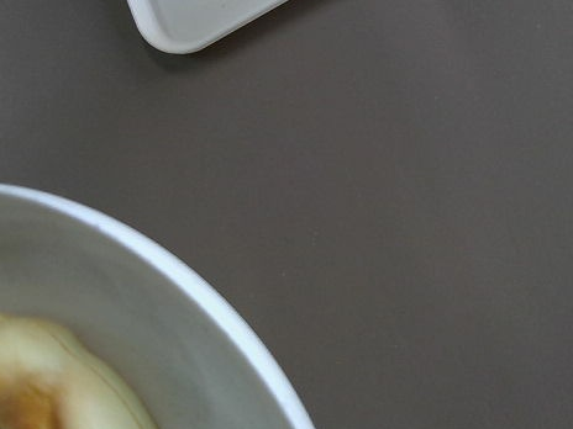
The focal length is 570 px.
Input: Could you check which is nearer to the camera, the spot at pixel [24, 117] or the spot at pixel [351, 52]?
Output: The spot at pixel [351, 52]
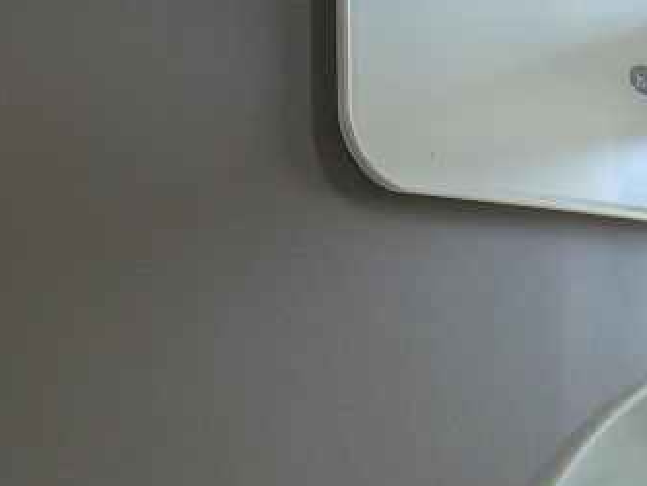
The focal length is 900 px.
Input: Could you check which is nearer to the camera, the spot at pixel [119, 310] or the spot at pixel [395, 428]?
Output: The spot at pixel [119, 310]
